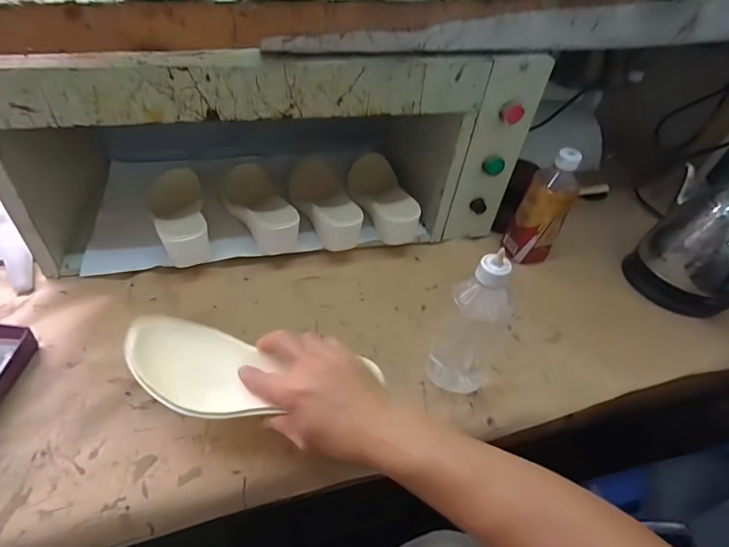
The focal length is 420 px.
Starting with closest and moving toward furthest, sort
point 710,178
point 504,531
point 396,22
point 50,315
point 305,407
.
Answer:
point 504,531
point 305,407
point 396,22
point 50,315
point 710,178

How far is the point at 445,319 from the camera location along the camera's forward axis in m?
0.580

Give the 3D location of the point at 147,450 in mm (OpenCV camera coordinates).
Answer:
(-229, 185, 427)

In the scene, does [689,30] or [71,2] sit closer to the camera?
[71,2]

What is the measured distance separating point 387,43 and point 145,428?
20.01 inches

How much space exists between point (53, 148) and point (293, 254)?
0.344 meters

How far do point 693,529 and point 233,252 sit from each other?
60.8 centimetres

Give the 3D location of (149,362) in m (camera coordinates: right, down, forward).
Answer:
(-0.210, 0.087, 0.397)

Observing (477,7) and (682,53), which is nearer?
(477,7)

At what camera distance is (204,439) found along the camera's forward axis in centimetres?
44.2

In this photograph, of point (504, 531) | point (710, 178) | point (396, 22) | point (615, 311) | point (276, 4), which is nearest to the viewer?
point (504, 531)

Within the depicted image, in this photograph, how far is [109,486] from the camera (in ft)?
1.311

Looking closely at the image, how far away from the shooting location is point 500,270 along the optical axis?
0.402m

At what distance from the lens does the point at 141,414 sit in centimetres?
45.4

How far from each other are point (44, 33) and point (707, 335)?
0.883m

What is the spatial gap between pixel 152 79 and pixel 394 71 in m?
0.265

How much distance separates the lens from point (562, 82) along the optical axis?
2.751 ft

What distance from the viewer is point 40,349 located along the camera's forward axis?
1.595 ft

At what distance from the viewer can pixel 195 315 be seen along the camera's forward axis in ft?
1.799

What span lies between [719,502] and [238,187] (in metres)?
0.712

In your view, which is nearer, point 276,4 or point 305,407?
point 305,407

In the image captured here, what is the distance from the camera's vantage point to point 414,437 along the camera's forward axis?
1.064ft

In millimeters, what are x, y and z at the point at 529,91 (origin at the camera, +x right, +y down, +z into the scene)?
(208, -231, 540)
